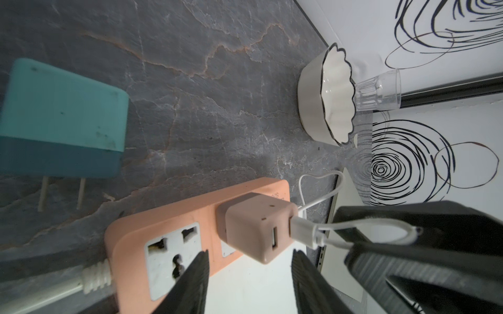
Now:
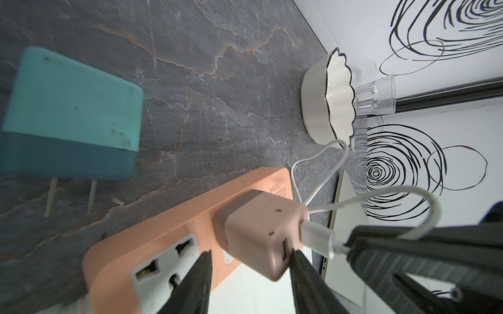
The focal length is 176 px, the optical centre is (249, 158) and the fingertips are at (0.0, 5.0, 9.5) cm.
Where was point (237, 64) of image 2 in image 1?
[228, 63]
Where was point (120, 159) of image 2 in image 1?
[105, 159]
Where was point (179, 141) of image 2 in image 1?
[168, 140]
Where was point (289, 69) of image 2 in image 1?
[285, 66]
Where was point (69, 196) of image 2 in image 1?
[63, 192]
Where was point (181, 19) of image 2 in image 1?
[169, 21]
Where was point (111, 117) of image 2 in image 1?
[96, 120]
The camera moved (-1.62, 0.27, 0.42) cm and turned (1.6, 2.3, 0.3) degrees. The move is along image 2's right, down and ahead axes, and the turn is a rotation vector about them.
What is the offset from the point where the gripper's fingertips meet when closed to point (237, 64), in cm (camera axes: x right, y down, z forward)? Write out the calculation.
Match in image 1: (228, 63)
Lens distortion: small
With the camera's turn undone = (228, 63) rotated by (-1.6, -2.3, -0.3) degrees = (221, 69)
Disparity in x = 221 - 237 = -16 px
Pixels from centre = 221 - 249 = -28 px
Depth = (focal length × move right - pixels from centre × move ahead) / disparity = (176 × (-1.62) - (-28) × 0.42) / (-16) = (-285.12 - (-11.76)) / (-16) = -273.36 / (-16) = 17.1 cm
Right of the camera ≈ -1.2 cm
Down from the camera ≈ -8.7 cm
From the fingertips = (right, down, depth) - fingertips = (-1.2, -8.7, 17.1) - (0.0, 5.0, 9.5) = (-1.2, -13.7, 7.6) cm
Between the fingers? no
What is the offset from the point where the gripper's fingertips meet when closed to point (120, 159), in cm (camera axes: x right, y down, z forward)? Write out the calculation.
Match in image 1: (105, 159)
Lens distortion: small
With the camera's turn undone = (105, 159) rotated by (-1.6, -2.3, -0.3) degrees = (93, 165)
Disparity in x = 93 - 120 = -27 px
Pixels from centre = 93 - 249 = -156 px
Depth = (focal length × move right - pixels from centre × move ahead) / disparity = (176 × (-1.62) - (-156) × 0.42) / (-27) = (-285.12 - (-65.52)) / (-27) = -219.6 / (-27) = 8.1 cm
Right of the camera = (x - centre x) × depth / focal length = (120 - 249) × 8.1 / 176 = -5.9 cm
Down from the camera = (y - centre y) × depth / focal length = (159 - 158) × 8.1 / 176 = 0.0 cm
From the fingertips = (right, down, depth) - fingertips = (-5.9, 0.0, 8.1) - (0.0, 5.0, 9.5) = (-5.9, -5.0, -1.4) cm
Between the fingers? no
